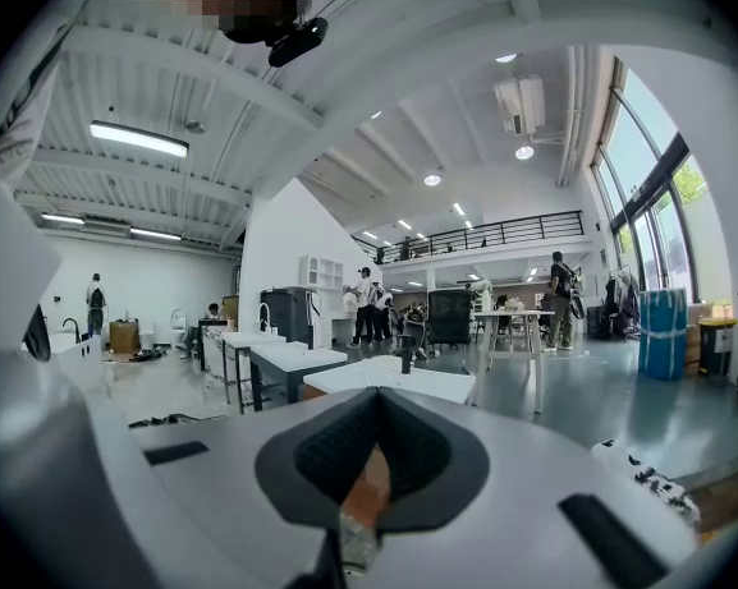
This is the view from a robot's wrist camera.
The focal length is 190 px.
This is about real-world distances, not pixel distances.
Q: Determine the distance from the spot at pixel (305, 261) to the spot at pixel (282, 279). Don't use digits.
A: Sixty-five centimetres
Q: which is deeper the spot at pixel (305, 261) or the spot at pixel (453, 148)
A: The spot at pixel (453, 148)
Q: So which is further, the spot at pixel (266, 185) or the spot at pixel (499, 198)?
A: The spot at pixel (499, 198)
Q: What's the range from the camera to the spot at pixel (235, 300)? Don't use digits.
A: Three hundred seventeen centimetres
Q: Can you tell how far the spot at pixel (282, 279) is from the camera? Don't use digits.
A: Three hundred fifty-nine centimetres
